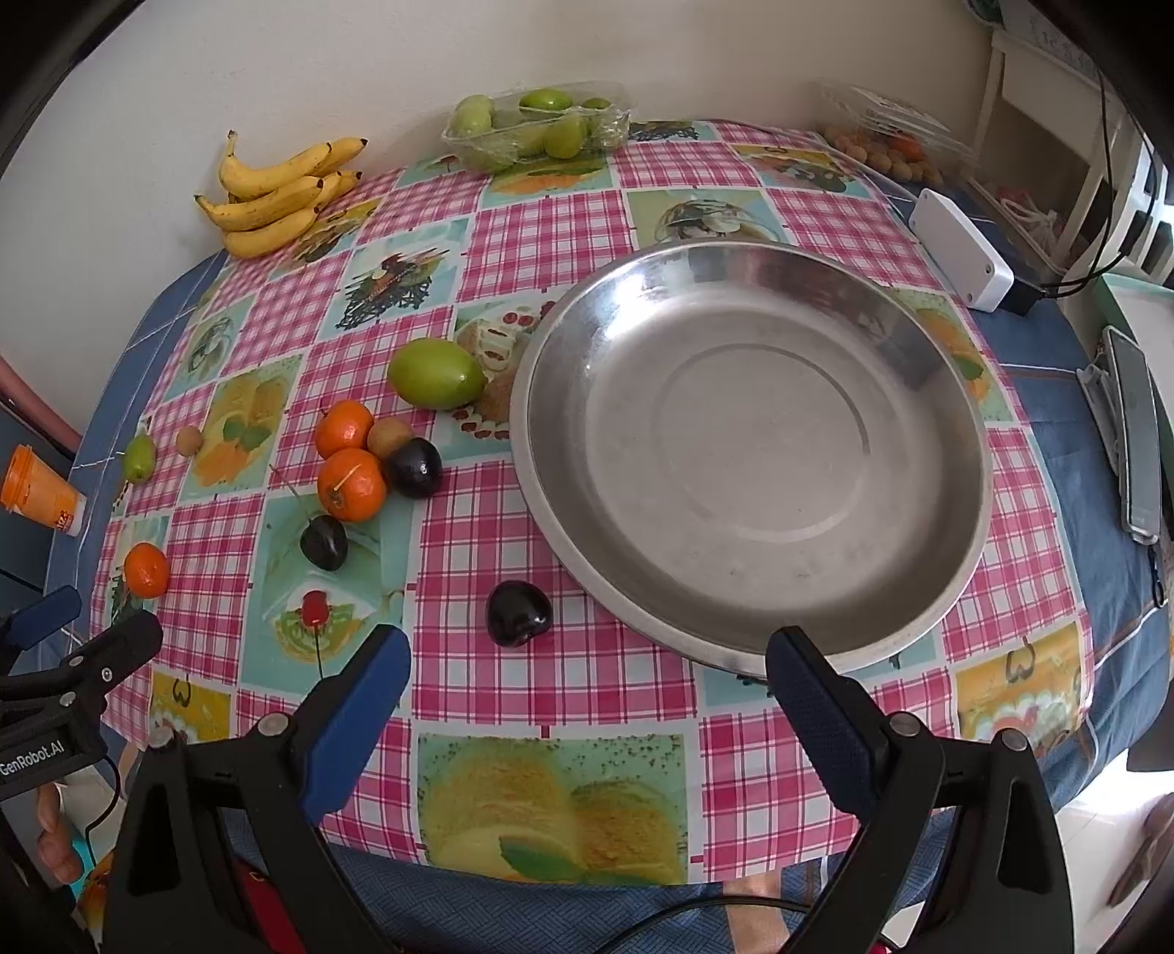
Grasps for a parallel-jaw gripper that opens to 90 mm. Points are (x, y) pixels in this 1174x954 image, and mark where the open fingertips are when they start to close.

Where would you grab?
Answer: [[512, 569], [537, 662]]

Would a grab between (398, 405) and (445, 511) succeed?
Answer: No

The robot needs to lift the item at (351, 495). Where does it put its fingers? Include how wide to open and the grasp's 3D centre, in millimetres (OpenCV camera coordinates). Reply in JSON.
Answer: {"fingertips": [[302, 522], [377, 547]], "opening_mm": 59, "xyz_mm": [-130, 15, 211]}

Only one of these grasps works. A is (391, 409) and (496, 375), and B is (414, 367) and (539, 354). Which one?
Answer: A

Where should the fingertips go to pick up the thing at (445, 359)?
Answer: [[421, 444], [453, 337]]

